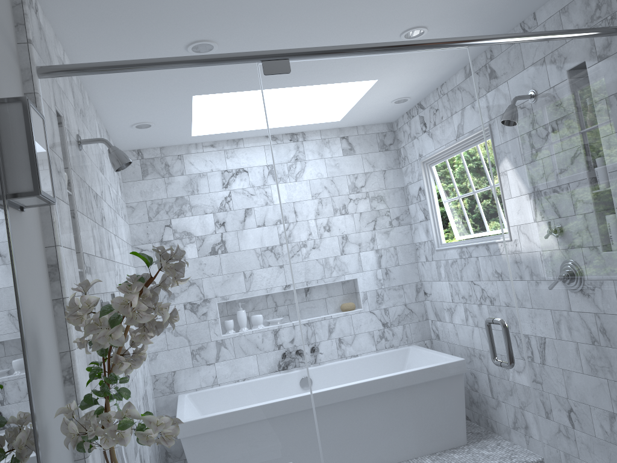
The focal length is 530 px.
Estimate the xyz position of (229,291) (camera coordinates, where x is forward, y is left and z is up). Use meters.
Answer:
(6.06, 0.90, -0.68)

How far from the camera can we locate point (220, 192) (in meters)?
6.67

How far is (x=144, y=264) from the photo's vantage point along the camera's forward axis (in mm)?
6309

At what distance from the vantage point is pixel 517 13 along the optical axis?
269 centimetres

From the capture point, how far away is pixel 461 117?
20.5 ft

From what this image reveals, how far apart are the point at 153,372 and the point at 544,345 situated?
3.91m

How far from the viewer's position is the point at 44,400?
1.40 metres

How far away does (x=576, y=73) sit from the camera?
574 centimetres

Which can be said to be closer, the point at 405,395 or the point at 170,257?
the point at 170,257

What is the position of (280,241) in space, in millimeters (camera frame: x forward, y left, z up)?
(6318, 331, -118)

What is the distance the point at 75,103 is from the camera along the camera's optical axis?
5.78 m

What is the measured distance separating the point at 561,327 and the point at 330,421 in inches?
85.2

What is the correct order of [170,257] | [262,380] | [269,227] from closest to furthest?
[170,257] → [262,380] → [269,227]

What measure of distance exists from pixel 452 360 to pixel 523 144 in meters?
2.41

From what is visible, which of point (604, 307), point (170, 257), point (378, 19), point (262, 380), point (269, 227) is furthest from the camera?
point (269, 227)

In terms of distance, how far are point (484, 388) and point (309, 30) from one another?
3.87 meters

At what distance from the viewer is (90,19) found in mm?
2072

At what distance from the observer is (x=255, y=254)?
625cm

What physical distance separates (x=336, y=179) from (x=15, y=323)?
5695 mm

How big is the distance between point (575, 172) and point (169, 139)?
4714 mm

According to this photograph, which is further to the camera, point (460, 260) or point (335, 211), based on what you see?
point (335, 211)

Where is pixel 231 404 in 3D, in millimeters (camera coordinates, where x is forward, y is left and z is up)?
(5441, 782, -1764)
